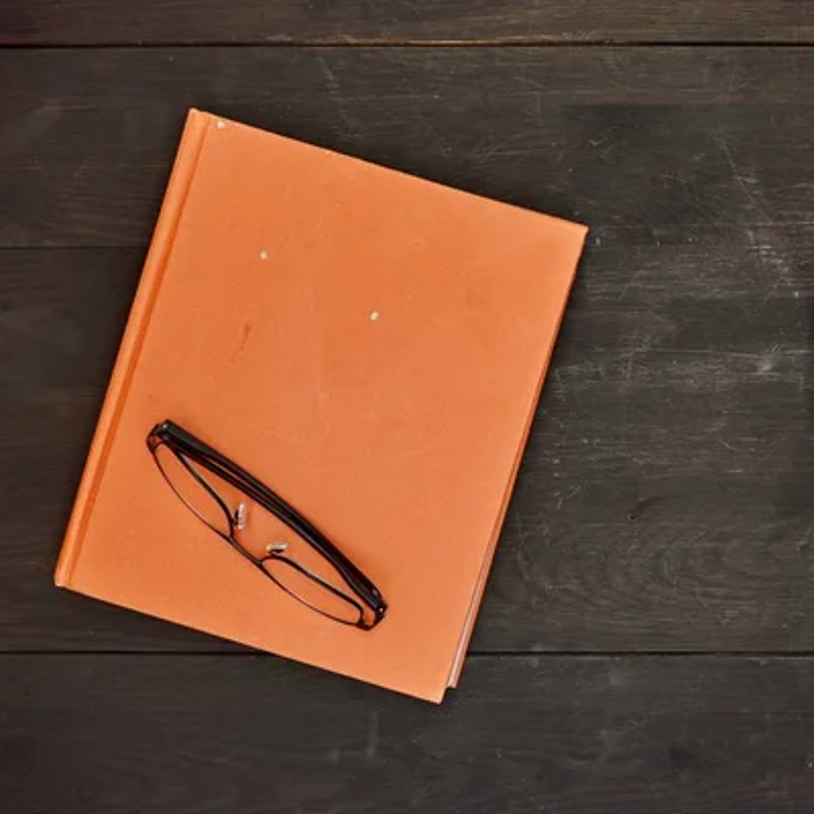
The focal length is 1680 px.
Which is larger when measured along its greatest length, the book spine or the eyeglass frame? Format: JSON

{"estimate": "book spine"}

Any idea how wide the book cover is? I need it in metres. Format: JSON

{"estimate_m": 0.192}

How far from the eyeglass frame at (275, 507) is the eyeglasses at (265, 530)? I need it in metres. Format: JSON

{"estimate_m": 0.014}

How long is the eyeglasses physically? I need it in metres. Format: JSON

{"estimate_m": 0.138}

